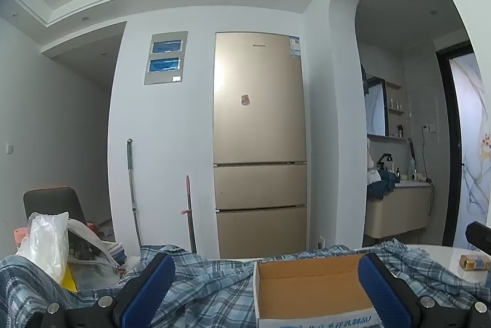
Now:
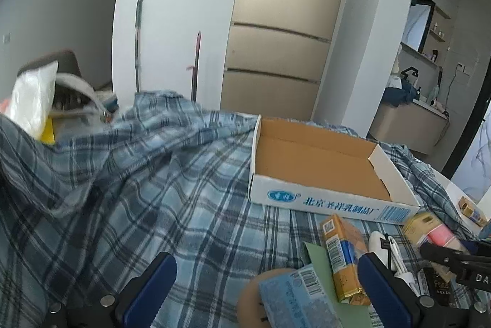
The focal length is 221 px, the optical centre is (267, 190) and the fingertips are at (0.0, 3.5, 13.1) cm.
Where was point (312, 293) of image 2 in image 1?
out of view
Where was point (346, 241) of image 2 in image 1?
out of view
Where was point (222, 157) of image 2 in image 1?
[230, 305]
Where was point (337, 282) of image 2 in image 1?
out of view
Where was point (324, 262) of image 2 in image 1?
out of view
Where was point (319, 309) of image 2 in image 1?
out of view
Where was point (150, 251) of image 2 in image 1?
out of view
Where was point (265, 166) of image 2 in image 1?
[268, 306]
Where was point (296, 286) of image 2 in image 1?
out of view
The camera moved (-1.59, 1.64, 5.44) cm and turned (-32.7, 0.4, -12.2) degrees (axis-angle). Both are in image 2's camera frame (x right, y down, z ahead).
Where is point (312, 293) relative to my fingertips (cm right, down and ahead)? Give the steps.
Match in image 1: out of view, so can't triangulate
Estimated depth ≈ 13.0 cm
Right of the camera ≈ 2.9 cm
Down from the camera ≈ 6.7 cm
From the fingertips = (right, down, depth) - fingertips = (2.9, 6.7, 13.0) - (0.0, 3.5, 13.1) = (2.9, 3.2, -0.1) cm
Would the fingertips close on that exact spot? no
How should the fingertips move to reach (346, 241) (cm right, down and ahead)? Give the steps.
Match in image 1: out of view, so can't triangulate
Estimated depth ≈ 18.7 cm
Right of the camera ≈ 7.2 cm
Down from the camera ≈ 4.6 cm
From the fingertips = (right, down, depth) - fingertips = (7.2, 4.6, 18.7) - (0.0, 3.5, 13.1) = (7.2, 1.1, 5.6) cm
Would the fingertips close on that exact spot? no
